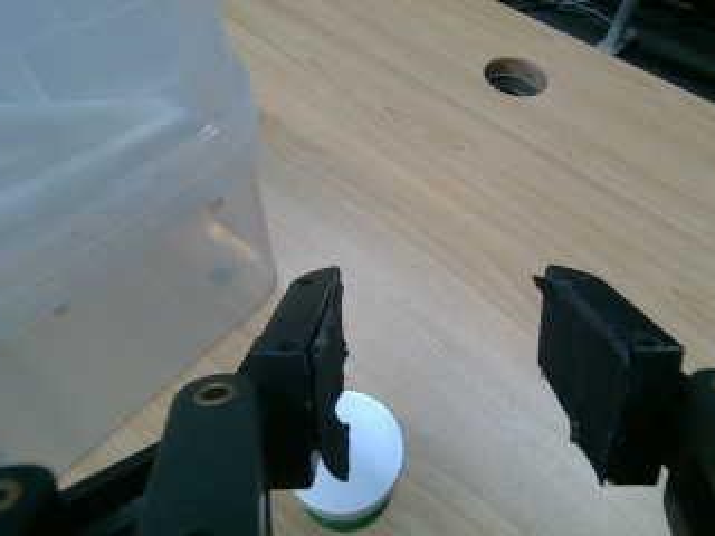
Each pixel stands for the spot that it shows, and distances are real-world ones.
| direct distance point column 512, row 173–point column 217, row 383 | 27.6 cm |
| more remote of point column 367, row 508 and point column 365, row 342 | Point column 365, row 342 |
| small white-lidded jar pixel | column 360, row 454 |
